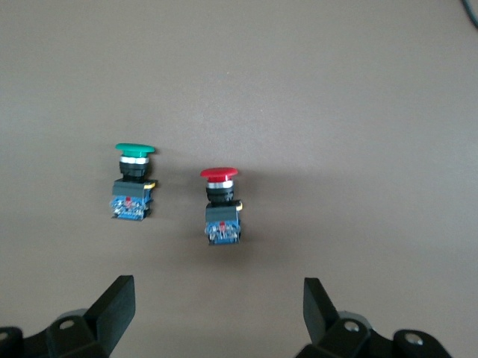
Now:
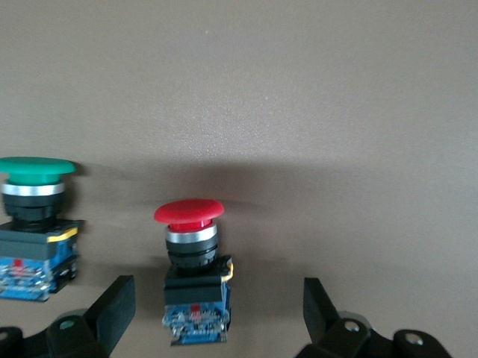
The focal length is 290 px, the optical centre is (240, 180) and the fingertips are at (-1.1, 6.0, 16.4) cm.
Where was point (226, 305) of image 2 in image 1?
[238, 222]
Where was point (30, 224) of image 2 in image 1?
[134, 178]
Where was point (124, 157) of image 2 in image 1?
[180, 144]
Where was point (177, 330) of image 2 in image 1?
[212, 236]
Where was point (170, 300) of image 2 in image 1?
[208, 219]
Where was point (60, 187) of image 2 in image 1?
[147, 159]
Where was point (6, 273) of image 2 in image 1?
[122, 204]
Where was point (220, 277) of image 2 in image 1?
[236, 207]
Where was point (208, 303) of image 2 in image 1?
[229, 221]
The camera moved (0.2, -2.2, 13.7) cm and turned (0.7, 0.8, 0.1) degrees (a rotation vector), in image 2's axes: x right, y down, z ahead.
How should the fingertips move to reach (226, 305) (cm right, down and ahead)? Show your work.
Same point in image 1: (238, 222)
Lens distortion: small
Without the rotation = (238, 222) rotated by (-0.7, -0.8, -0.1) degrees = (234, 226)
Disparity in y = 226 − 305 = -79 px
Pixels from centre = 226 − 180 = 46 px
Depth = (focal length × move down − pixels from centre × move ahead) / disparity = (290 × (-2.2) − 46 × 13.7) / (-79) = (-638 − 630.2) / (-79) = -1268.2 / (-79) = 16.1 cm
Right of the camera = (x − centre x) × depth / focal length = (226 − 240) × 16.1 / 290 = -0.8 cm
Down from the camera = (y − centre y) × depth / focal length = (305 − 180) × 16.1 / 290 = 6.9 cm
Offset = (right, down, depth) − fingertips = (-0.8, 6.9, 16.1) − (-1.1, 6.0, 16.4) = (0.3, 0.9, -0.3) cm
If I closed now, would that point be between the fingertips? maybe
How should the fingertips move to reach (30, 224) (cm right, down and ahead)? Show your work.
Same point in image 1: (134, 178)
Lens distortion: small
Without the rotation = (134, 178) rotated by (-0.7, -0.8, -0.1) degrees = (129, 182)
Disparity in x = 129 − 30 = 99 px
Pixels from centre = 129 − 240 = -111 px
Depth = (focal length × move right − pixels from centre × move ahead) / disparity = (290 × 0.2 − (-111) × 13.7) / 99 = (58 − (-1520.7)) / 99 = 1578.7 / 99 = 15.9 cm
Right of the camera = (x − centre x) × depth / focal length = (30 − 240) × 15.9 / 290 = -11.5 cm
Down from the camera = (y − centre y) × depth / focal length = (224 − 180) × 15.9 / 290 = 2.4 cm
Offset = (right, down, depth) − fingertips = (-11.5, 2.4, 15.9) − (-1.1, 6.0, 16.4) = (-10.4, -3.6, -0.5) cm
If I closed now, would that point be between the fingertips? no
